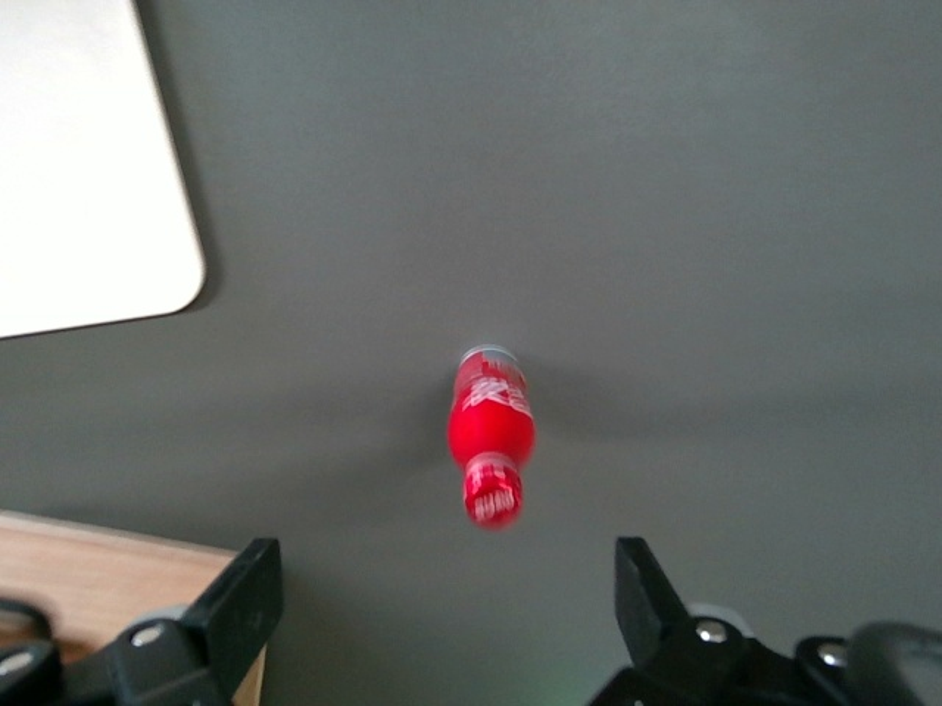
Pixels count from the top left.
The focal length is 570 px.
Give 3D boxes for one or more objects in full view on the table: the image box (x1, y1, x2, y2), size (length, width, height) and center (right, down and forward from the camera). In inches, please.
red plastic bottle: [447, 346, 536, 530], [1.9, 1.7, 6.9], [0.4, 1.5, 13.5] in

